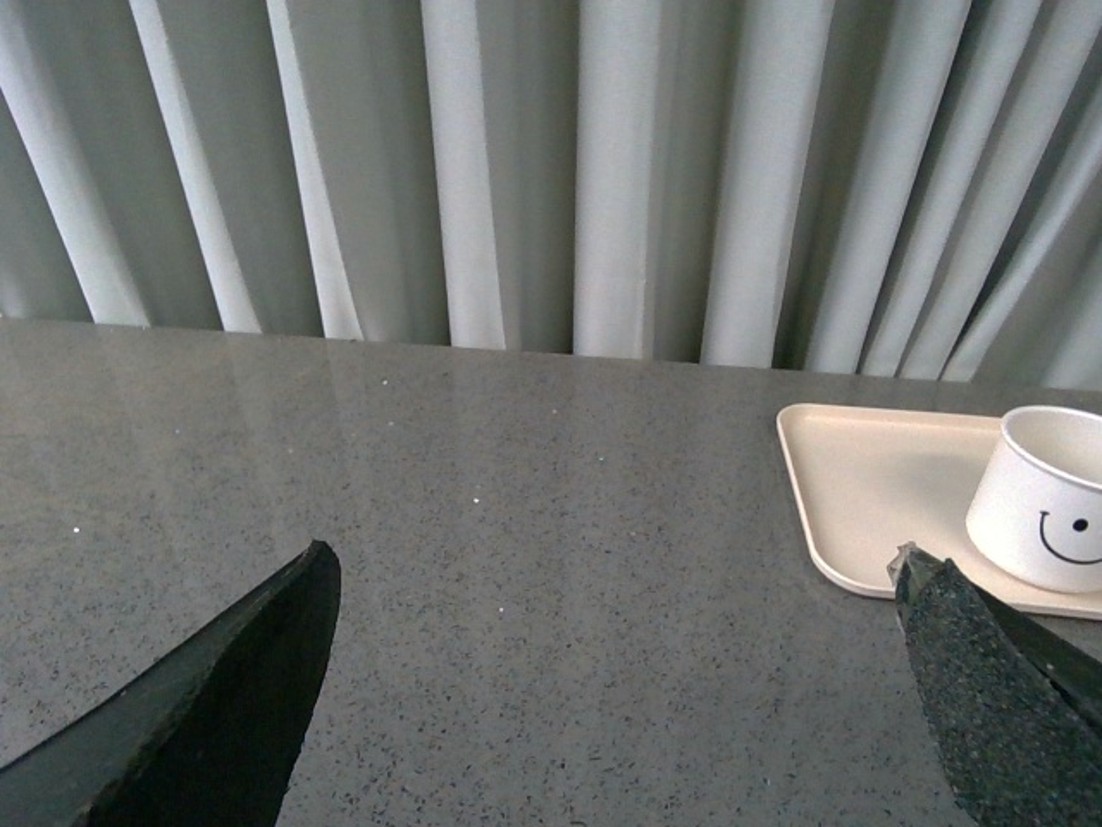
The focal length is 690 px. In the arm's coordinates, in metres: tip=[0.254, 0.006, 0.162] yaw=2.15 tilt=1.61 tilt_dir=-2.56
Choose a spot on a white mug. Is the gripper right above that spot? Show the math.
White mug: pixel (1035, 516)
Going straight down, the gripper lands: below the picture
Offset right in the picture ≈ 0.280 m
Offset up in the picture ≈ 0.249 m
Picture right, in the arm's axes = (cos(yaw), sin(yaw)) = (cos(2.15), sin(2.15)) = (-0.547, 0.837)
Picture up, in the arm's axes = (-sin(yaw), cos(yaw)) = (-0.837, -0.547)
Move = offset right * picture right + offset up * picture up = 0.280 * (-0.547, 0.837) + 0.249 * (-0.837, -0.547) = (-0.362, 0.098) m
Goal = tip + move = (0.254, 0.006) + (-0.362, 0.098) = (-0.108, 0.104) m
Distance to move = sqrt((-0.362)^2 + 0.098^2) = 0.375 m
Lined up (within 0.02 m)? 0.375 >= 0.02, so no
